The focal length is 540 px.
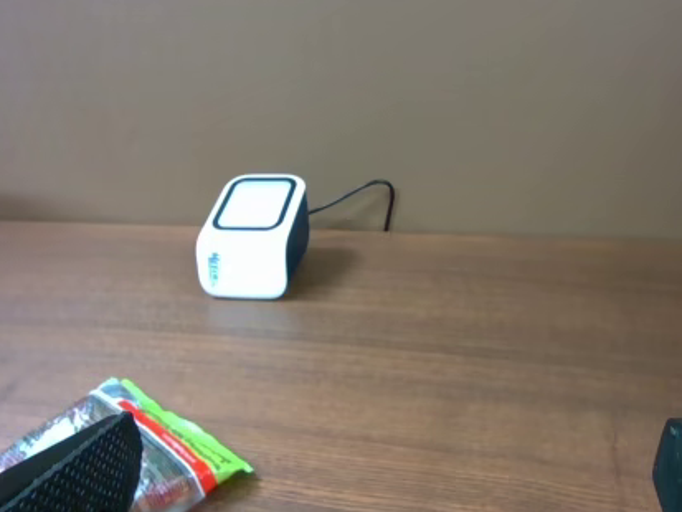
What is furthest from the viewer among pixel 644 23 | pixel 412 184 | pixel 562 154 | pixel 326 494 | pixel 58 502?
pixel 412 184

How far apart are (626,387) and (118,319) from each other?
0.437 meters

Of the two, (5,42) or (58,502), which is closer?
(58,502)

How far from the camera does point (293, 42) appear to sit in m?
0.576

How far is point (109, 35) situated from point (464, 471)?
1.958 feet

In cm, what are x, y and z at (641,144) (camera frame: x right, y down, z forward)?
(31.2, -11.6, 52.2)

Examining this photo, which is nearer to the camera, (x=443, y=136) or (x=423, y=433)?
(x=423, y=433)

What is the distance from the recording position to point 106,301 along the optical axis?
1.807 ft

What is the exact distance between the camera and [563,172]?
558mm

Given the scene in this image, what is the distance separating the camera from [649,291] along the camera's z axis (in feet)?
1.543

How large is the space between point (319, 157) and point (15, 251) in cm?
38.5

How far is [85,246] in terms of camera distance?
0.683 meters

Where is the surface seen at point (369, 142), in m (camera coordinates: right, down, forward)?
(0.033, -0.128, 0.605)

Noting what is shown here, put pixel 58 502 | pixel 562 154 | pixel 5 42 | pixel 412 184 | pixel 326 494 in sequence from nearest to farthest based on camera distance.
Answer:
pixel 58 502 → pixel 326 494 → pixel 562 154 → pixel 412 184 → pixel 5 42

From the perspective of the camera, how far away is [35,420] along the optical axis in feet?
1.321

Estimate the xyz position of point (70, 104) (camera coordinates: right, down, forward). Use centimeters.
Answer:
(-32.9, -18.6, 68.8)

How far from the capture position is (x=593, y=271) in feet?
1.678

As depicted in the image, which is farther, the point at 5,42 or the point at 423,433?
the point at 5,42

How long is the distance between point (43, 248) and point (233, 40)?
345 millimetres

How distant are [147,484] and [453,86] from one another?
1.470 ft

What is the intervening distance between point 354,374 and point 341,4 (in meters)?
0.372

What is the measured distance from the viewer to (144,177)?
0.709 metres

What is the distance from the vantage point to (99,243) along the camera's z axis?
0.690m
